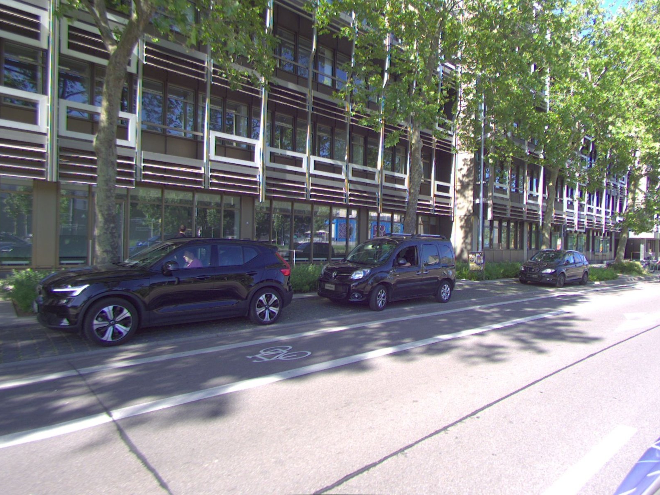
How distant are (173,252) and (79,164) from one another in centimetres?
879

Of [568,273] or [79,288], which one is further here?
[568,273]

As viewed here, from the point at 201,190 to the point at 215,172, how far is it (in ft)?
4.31

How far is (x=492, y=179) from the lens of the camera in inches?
1027

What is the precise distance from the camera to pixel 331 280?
33.1 feet

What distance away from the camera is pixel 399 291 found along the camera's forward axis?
10216mm

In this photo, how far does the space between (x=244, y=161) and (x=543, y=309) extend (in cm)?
1228

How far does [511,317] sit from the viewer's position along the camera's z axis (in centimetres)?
906

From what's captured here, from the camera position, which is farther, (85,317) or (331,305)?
(331,305)

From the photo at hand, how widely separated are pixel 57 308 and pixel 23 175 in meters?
8.75

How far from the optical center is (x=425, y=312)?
9.63 m

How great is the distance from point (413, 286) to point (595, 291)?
921 cm

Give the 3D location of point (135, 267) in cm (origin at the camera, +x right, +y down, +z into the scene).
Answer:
(-318, 31, 675)

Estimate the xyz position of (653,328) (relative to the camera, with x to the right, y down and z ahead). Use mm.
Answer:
(6220, 1502, 7802)

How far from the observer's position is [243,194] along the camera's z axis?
18.3 metres

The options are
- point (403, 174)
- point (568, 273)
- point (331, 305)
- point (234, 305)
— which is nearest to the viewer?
point (234, 305)

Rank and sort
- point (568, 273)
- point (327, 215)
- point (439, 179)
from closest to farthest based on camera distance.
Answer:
point (568, 273) < point (327, 215) < point (439, 179)

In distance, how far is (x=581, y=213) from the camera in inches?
1389

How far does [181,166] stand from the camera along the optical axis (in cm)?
1555

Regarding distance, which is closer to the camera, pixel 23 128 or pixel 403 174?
pixel 23 128

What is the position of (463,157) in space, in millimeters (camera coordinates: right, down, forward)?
(8811, -5674, 26718)

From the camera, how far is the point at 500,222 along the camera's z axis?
29.6 metres

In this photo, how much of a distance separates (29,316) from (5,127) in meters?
8.65
